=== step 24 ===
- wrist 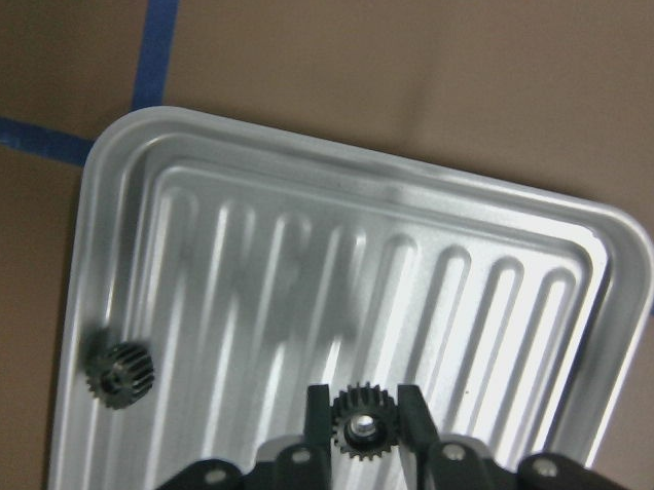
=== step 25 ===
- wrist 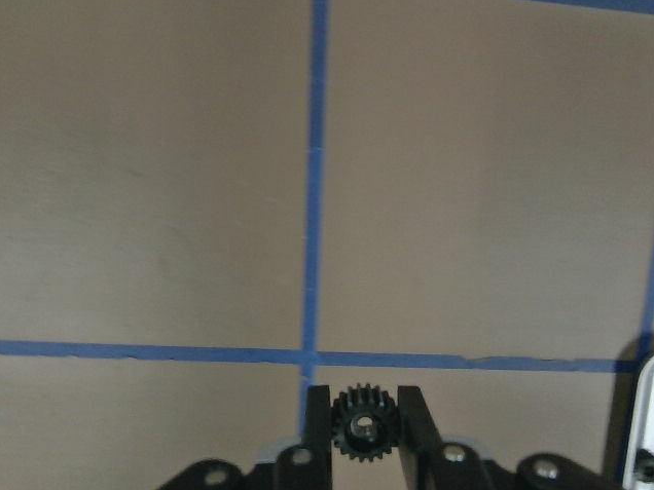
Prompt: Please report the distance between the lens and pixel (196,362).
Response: approximately 31.5 cm

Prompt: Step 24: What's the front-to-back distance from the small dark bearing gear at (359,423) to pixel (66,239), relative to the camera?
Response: approximately 3.4 cm

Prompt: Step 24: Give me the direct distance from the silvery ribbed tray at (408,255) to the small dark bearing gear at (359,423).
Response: approximately 6.4 cm

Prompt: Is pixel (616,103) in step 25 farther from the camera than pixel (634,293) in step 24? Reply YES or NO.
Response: YES

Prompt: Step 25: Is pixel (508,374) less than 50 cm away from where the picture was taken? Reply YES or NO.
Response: YES

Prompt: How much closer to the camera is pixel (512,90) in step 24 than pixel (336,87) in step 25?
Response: 12.1 cm

